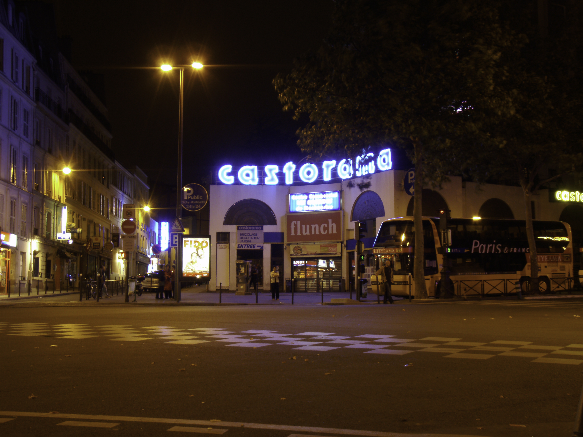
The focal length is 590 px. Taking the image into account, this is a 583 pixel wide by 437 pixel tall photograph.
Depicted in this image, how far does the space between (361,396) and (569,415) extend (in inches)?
79.4

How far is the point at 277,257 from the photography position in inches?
1703

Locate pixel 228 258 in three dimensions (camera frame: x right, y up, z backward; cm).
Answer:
(-463, -291, -4297)

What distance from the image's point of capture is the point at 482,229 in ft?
102

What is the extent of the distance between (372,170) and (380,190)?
1.62m

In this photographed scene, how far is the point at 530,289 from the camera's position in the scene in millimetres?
29781

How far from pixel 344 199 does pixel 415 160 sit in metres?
15.6

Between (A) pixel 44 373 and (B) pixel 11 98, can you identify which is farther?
(B) pixel 11 98

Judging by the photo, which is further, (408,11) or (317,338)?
(408,11)

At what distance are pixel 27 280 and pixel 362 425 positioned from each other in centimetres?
4056

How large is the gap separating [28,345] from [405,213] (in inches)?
1137

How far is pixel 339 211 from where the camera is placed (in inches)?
1625

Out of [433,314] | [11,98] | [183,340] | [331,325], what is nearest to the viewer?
[183,340]

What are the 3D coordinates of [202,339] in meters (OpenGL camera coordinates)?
(-1.70, -2.31, -11.17)

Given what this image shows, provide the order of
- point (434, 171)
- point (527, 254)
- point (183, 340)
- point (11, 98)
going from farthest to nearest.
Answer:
point (11, 98)
point (527, 254)
point (434, 171)
point (183, 340)

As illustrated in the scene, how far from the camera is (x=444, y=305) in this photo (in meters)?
21.9

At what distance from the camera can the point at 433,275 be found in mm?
29375

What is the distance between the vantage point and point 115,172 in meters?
69.2

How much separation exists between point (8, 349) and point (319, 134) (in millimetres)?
18112

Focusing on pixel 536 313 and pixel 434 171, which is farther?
pixel 434 171

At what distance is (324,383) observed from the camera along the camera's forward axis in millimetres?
6980

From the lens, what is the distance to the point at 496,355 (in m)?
9.10

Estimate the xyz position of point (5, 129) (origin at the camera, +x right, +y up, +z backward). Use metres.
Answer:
(-18.61, 5.82, -38.09)
